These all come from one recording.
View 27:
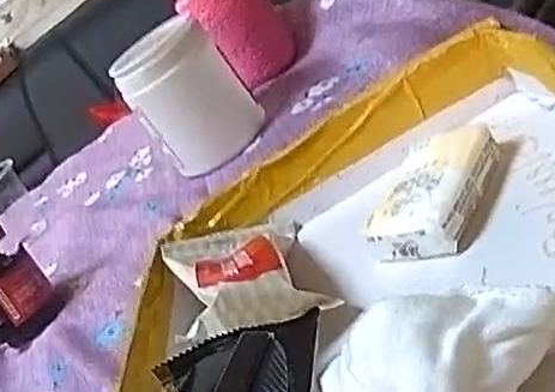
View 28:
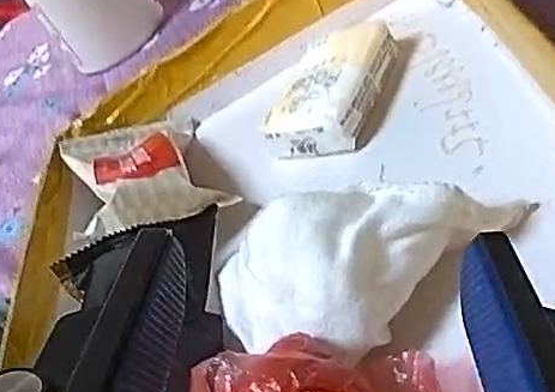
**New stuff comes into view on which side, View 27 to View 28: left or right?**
right

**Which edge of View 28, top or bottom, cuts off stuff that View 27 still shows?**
top

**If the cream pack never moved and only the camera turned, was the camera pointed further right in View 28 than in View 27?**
yes

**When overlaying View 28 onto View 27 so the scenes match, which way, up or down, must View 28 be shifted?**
down

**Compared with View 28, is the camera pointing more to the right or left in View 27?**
left

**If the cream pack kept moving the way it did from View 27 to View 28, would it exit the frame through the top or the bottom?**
the top

